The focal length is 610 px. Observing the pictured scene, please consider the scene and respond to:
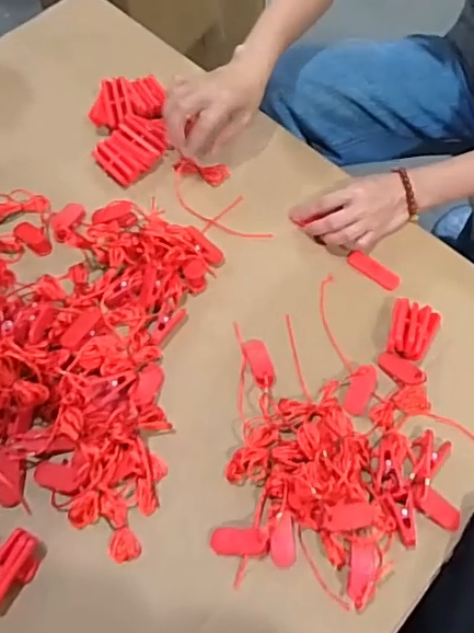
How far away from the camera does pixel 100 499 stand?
1.866 ft

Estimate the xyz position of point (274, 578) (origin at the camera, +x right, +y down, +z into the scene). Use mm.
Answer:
(33, 224, 549)

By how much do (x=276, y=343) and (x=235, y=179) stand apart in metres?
0.21

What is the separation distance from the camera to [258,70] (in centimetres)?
68.2

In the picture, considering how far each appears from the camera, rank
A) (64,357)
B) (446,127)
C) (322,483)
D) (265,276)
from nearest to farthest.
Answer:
(322,483) < (64,357) < (265,276) < (446,127)

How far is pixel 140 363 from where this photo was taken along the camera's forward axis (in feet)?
2.04

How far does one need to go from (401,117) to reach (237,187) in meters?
0.28

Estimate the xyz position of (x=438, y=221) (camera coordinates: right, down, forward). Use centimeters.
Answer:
(40.6, -19.1, 120.6)

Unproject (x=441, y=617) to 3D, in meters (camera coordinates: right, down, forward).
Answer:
(0.175, 0.255, 0.540)

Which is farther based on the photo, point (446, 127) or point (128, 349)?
point (446, 127)

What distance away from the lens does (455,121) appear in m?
0.84

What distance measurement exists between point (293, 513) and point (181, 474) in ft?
0.36

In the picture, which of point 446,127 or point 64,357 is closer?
point 64,357

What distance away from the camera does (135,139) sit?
0.72 m

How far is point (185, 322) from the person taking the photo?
649 mm

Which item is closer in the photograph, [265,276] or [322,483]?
[322,483]

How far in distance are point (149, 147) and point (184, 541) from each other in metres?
0.44

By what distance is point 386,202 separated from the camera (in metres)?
0.67

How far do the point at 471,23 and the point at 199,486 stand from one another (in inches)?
27.59

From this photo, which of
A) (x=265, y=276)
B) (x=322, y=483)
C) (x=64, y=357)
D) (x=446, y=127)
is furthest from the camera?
(x=446, y=127)

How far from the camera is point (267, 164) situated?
727mm

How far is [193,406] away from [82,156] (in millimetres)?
366

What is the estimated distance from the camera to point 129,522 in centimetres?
56.8
